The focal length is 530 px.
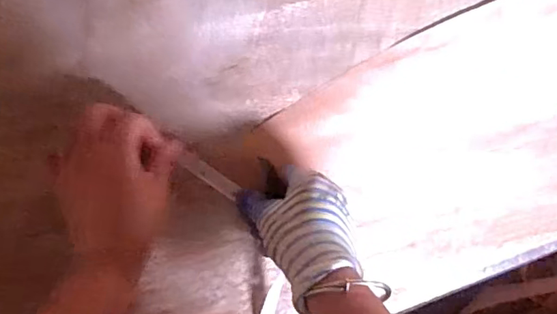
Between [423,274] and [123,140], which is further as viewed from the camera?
[423,274]

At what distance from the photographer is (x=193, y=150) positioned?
1.476ft

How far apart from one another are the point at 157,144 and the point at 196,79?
0.221ft

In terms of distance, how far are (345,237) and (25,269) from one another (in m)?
0.27

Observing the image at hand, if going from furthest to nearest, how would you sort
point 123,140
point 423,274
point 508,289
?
point 508,289 → point 423,274 → point 123,140

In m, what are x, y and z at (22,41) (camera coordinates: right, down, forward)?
(-0.211, -0.095, 0.438)

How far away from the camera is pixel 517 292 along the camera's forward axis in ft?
4.45

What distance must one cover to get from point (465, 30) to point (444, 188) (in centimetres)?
15.1

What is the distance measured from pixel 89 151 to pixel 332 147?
20.5 cm

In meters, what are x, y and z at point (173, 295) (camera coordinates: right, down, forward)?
(-0.092, 0.121, 0.466)

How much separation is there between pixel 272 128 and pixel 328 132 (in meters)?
0.05

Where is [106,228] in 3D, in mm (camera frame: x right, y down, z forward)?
(-125, 52, 388)

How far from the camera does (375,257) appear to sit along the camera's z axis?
49.7 centimetres

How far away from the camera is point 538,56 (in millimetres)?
517

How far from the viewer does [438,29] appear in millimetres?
499

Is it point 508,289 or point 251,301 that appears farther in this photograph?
point 508,289

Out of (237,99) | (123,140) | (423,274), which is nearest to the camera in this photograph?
(123,140)

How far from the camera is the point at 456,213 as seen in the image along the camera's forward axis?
0.52 metres

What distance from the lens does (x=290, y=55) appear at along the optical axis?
0.47 meters

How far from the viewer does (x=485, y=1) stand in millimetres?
509

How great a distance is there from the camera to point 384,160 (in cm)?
48.9

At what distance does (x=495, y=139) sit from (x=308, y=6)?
0.22 m

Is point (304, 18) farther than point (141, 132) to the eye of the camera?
Yes
